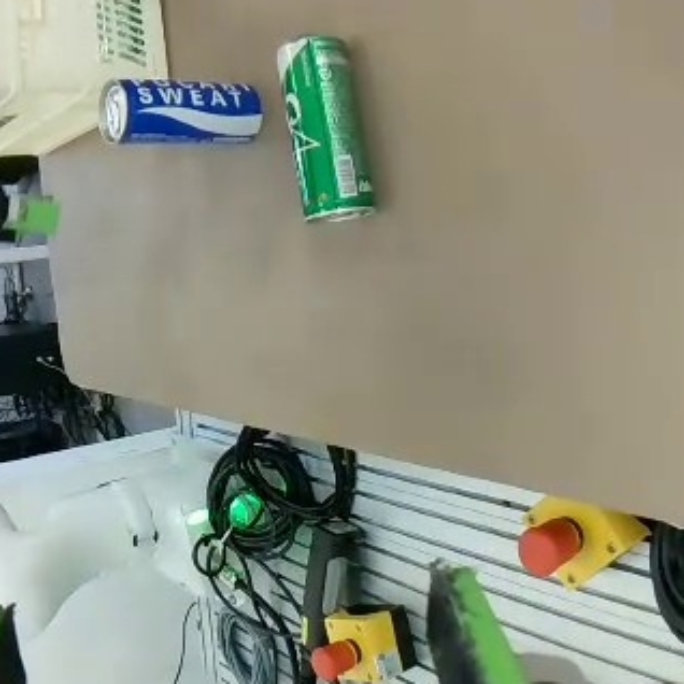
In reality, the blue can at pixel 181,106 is 5.0 centimetres wide.
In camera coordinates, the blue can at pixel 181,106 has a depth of 59.2 centimetres.
